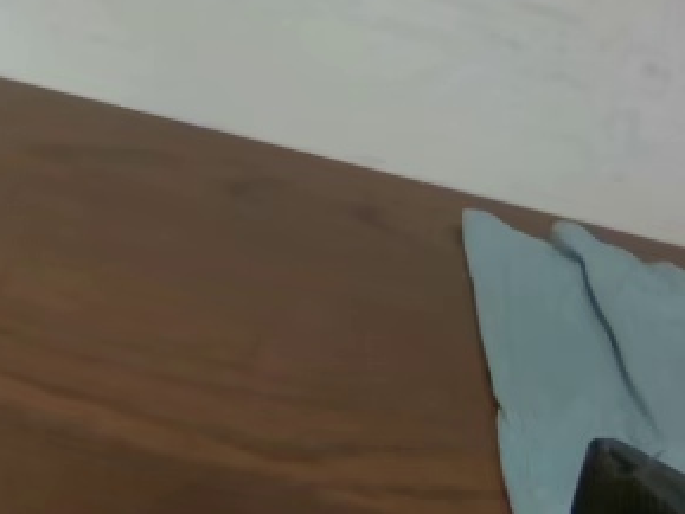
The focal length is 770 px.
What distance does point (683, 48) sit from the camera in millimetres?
605

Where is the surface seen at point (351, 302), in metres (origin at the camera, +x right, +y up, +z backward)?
(0.004, -0.026, -0.462)

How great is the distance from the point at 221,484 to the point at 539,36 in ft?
1.38

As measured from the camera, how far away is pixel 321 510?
32.4 cm

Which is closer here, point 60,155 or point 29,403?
point 29,403

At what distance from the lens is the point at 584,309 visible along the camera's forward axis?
0.54 metres

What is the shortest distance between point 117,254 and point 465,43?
1.030ft

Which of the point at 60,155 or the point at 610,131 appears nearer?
the point at 60,155

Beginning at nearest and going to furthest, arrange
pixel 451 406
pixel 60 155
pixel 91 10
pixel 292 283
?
1. pixel 451 406
2. pixel 292 283
3. pixel 60 155
4. pixel 91 10

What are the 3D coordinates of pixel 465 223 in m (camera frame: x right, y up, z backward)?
(0.087, 0.025, -0.594)

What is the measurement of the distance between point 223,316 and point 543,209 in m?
0.35

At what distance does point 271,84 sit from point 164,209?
16.2 cm

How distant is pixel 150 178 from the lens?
1.677 feet

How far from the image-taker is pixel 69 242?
1.379 feet

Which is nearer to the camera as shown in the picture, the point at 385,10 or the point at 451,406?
the point at 451,406

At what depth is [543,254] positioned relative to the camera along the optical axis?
0.59 metres

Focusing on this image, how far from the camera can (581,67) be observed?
1.989ft

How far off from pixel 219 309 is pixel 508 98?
0.31 m

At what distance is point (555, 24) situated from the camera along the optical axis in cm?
58.8

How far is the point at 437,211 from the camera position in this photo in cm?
60.7

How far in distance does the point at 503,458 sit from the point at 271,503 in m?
0.12

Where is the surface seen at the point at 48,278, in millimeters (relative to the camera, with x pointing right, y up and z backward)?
(-155, -12, -387)

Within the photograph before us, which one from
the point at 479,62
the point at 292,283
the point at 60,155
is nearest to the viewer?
the point at 292,283
